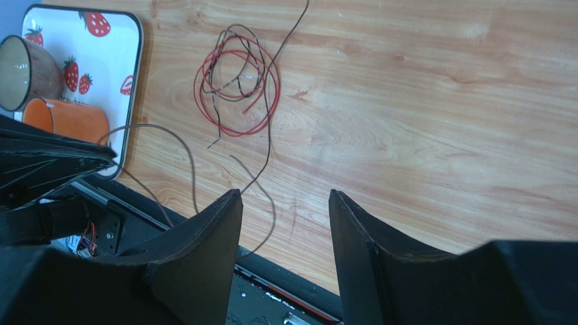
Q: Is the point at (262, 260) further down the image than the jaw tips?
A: Yes.
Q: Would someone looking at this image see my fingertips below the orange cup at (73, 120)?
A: Yes.
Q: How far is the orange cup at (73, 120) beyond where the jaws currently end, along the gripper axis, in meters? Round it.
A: About 0.24 meters.
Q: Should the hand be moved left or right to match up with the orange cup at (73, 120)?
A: Left.
